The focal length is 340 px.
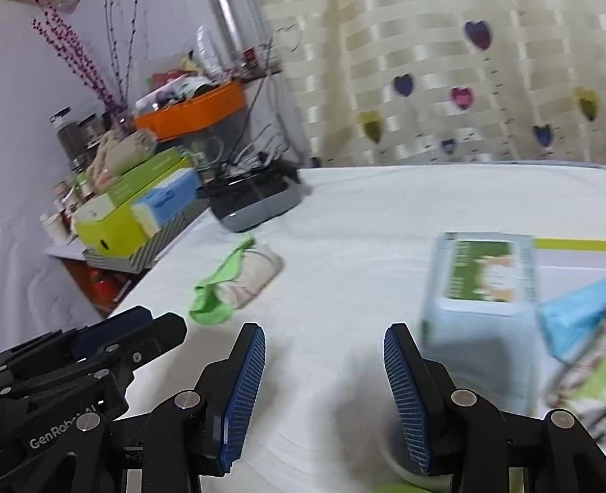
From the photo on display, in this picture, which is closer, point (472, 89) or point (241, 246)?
point (241, 246)

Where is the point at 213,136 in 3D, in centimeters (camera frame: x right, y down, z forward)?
(-22.9, -27.6, 81.9)

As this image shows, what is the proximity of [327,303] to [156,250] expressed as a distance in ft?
1.245

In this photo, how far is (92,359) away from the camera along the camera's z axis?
0.422ft

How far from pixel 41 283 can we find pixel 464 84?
4.410 ft

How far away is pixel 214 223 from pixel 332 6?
1.523ft

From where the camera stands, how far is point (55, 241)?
3.000 feet

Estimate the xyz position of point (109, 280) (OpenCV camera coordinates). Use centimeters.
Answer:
(-66.5, 11.5, 104.6)

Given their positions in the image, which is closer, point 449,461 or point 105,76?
point 449,461

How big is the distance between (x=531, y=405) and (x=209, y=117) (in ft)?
2.652

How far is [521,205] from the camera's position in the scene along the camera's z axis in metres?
0.373

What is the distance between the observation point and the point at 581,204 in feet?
1.092

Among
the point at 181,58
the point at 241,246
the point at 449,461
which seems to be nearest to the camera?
the point at 449,461

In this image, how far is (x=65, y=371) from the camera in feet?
0.378

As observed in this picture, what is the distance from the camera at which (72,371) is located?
0.379 ft

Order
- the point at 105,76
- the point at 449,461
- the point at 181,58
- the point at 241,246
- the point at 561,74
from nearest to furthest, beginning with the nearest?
the point at 449,461 < the point at 241,246 < the point at 561,74 < the point at 181,58 < the point at 105,76

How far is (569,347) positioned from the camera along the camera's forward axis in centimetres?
18.4

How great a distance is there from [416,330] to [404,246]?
4.99 inches

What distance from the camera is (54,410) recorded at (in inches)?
3.46

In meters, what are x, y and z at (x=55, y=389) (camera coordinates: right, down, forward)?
(-0.100, 0.057, 0.102)

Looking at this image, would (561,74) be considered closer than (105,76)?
Yes

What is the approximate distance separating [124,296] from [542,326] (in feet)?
3.825

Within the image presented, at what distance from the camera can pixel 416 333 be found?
0.920 ft
